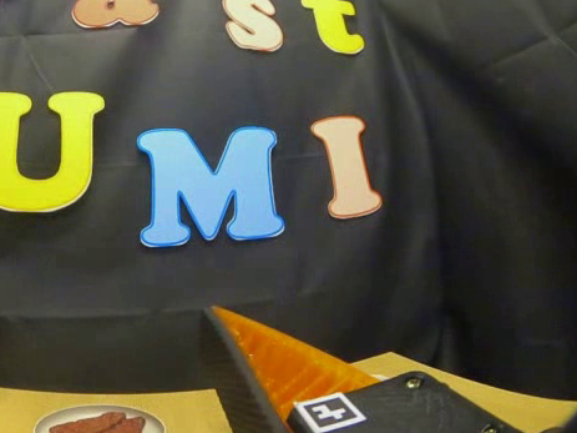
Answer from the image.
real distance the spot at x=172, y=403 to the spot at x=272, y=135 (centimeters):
69.7
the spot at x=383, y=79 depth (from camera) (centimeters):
115.2
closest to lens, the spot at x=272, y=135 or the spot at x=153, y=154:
spot at x=153, y=154
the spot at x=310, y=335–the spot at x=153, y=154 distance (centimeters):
61.1
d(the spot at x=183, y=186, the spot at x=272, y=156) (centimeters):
23.4
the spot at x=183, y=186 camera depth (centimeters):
84.3
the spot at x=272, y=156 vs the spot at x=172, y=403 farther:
spot at x=272, y=156
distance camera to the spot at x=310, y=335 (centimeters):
96.3
